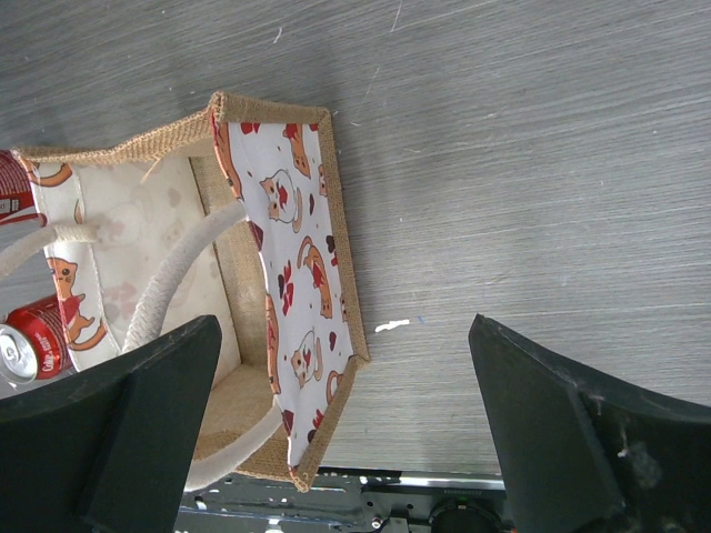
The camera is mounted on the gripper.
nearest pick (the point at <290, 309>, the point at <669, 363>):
point at <290, 309>
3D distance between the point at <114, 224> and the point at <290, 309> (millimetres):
135
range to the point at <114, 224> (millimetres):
284
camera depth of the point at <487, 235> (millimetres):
333
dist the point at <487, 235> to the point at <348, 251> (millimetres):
109
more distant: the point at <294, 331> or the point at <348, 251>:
point at <348, 251>
